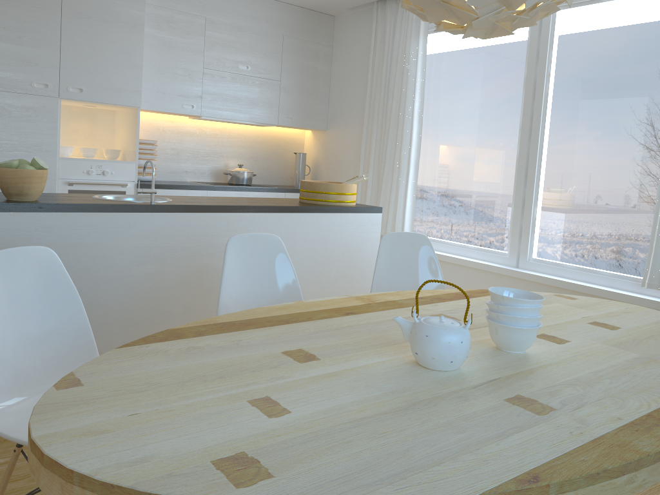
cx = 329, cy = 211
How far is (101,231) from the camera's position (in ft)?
8.68

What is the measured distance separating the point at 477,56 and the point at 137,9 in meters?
2.67

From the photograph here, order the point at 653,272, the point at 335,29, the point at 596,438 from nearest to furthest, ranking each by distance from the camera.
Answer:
the point at 596,438
the point at 653,272
the point at 335,29

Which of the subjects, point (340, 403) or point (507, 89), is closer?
point (340, 403)

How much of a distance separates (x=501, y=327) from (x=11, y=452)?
1.95 metres

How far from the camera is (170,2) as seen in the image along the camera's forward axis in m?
4.74

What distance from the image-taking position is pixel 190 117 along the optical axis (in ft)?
17.0

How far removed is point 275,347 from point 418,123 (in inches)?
143

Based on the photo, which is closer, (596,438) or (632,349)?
(596,438)

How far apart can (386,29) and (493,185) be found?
5.74 feet

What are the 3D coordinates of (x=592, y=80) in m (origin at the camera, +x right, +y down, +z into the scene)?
(1.74, -0.86, 3.77)

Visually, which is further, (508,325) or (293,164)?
(293,164)

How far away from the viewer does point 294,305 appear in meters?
1.90

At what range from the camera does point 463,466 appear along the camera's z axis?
3.06ft

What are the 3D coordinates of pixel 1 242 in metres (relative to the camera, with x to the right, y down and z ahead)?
(-1.38, 0.13, 2.40)

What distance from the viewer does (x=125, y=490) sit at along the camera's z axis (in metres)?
0.81

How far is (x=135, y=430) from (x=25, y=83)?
12.2 ft

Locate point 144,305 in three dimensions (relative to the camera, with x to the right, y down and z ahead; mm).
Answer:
(-913, 465, 2811)

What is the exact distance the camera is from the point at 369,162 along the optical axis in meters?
5.21

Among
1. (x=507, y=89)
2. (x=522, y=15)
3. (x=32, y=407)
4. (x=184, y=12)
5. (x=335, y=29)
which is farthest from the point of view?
(x=335, y=29)

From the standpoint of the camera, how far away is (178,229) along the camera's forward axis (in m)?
2.88

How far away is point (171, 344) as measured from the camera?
143 cm

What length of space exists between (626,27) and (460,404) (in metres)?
3.29
